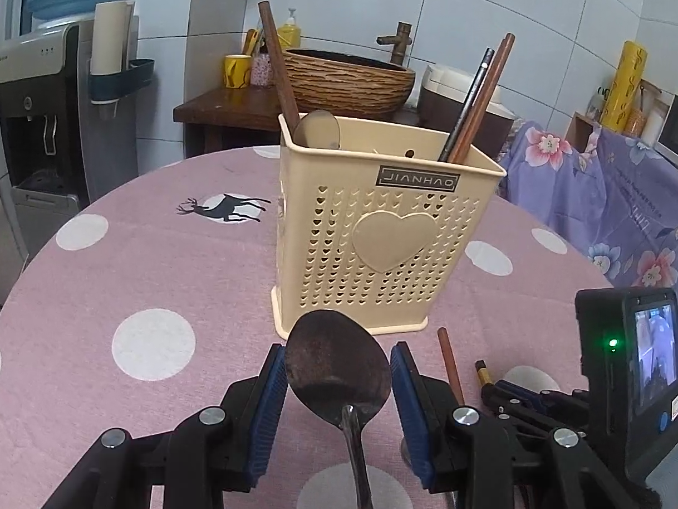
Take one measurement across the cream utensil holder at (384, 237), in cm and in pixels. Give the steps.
Real size ≈ 16.5 cm
Opposite edges: (384, 333), (393, 123)
Size in the image = √((393 − 384)² + (333 − 123)²) = 210 px
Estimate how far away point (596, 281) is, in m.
0.415
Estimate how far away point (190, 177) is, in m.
0.428
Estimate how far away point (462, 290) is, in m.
0.341
